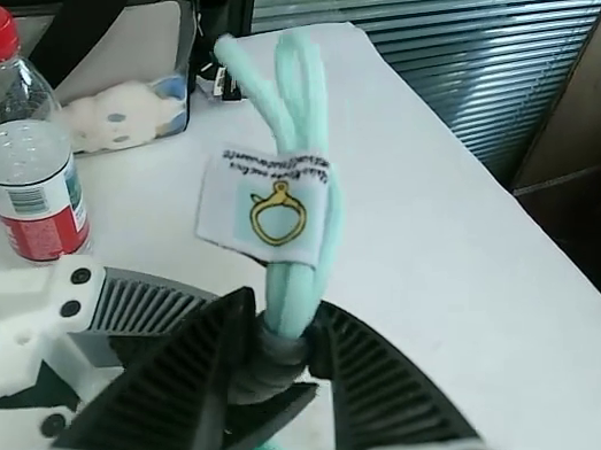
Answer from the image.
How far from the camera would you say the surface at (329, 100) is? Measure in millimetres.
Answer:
607 mm
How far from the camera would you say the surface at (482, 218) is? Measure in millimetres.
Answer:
542 mm
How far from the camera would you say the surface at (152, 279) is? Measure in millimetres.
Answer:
152 mm
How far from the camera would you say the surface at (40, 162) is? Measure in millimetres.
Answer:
335 mm
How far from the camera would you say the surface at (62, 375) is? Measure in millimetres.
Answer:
143 mm
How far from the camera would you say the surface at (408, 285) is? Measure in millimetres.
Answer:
478 mm
